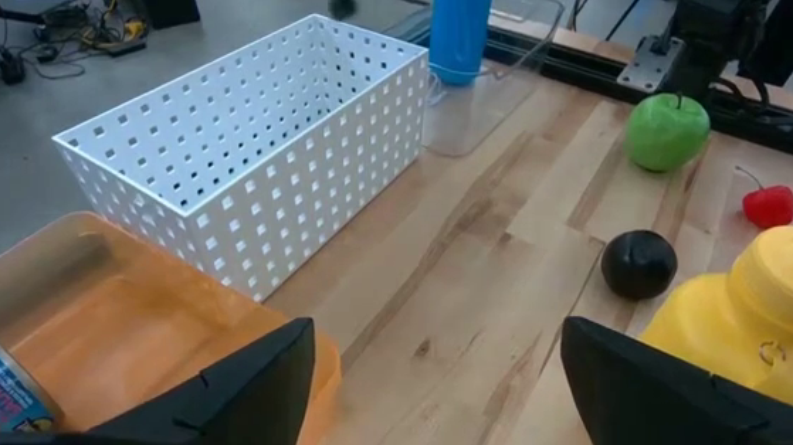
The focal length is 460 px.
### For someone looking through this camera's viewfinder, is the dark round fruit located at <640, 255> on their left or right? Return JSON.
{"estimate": "right"}

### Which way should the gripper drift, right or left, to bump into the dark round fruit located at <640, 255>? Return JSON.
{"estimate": "right"}

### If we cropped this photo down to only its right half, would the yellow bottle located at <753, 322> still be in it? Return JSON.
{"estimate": "yes"}

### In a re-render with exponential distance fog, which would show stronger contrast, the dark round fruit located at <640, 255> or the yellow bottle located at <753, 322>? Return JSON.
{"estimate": "the yellow bottle"}

